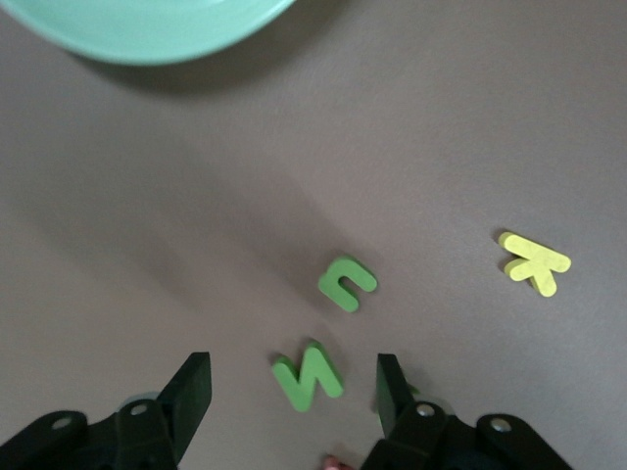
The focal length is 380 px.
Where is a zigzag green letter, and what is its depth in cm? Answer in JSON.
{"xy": [307, 373], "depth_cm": 20.7}
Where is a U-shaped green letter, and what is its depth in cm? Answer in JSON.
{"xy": [339, 267], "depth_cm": 19.4}
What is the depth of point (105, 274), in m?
0.213
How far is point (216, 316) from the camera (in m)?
0.211
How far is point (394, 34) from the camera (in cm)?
17.6
